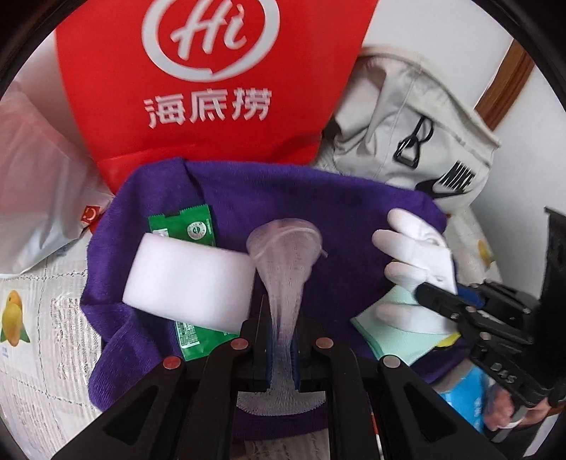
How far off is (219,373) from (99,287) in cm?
11.2

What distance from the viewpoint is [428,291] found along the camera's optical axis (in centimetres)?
12.9

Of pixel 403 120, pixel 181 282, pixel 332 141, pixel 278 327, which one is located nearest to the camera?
pixel 278 327

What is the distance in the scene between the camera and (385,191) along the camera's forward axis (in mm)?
219

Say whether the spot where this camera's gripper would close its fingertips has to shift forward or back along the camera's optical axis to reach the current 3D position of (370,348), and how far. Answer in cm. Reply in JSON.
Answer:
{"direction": "forward", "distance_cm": 3.0}

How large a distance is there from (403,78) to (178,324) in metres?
0.29

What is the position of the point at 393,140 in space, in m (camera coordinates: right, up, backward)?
(0.121, 0.112, -0.188)

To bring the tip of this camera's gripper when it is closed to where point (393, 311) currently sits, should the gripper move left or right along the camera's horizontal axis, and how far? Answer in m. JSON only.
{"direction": "right", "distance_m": 0.088}

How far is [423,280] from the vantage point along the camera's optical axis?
13.9 cm

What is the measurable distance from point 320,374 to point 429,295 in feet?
0.37

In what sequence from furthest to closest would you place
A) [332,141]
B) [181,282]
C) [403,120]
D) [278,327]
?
[332,141]
[403,120]
[181,282]
[278,327]

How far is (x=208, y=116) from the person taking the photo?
0.14m

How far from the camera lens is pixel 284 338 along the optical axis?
9.8 centimetres

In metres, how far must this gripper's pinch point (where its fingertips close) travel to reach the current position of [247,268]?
0.03

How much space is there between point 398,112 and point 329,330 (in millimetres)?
223

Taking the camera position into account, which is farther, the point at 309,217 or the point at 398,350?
the point at 309,217

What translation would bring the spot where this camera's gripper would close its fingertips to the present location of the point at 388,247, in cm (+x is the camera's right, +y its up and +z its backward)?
(8.2, 3.3, -1.8)

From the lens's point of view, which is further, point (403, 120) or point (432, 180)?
point (432, 180)

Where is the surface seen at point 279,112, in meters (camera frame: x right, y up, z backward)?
(0.000, 0.108, -0.153)

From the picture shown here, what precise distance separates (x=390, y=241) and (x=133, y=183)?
0.21 meters

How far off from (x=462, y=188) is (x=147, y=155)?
39.5 cm

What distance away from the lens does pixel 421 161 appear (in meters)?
0.19

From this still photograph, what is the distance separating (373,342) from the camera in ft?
0.51

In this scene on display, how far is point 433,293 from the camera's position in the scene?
12.6 cm

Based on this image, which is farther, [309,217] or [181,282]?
[309,217]

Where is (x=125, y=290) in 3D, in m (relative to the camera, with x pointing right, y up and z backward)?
(-0.096, -0.028, -0.109)

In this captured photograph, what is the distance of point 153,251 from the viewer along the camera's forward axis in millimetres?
122
